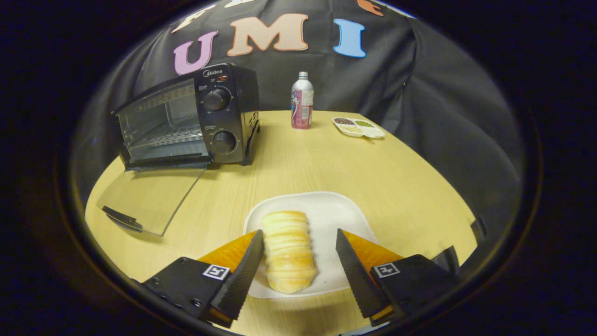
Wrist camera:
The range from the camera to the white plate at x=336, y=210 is 194 mm.
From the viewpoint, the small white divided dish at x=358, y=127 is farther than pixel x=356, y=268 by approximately 378 mm.
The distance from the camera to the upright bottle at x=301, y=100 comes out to 385 mm.
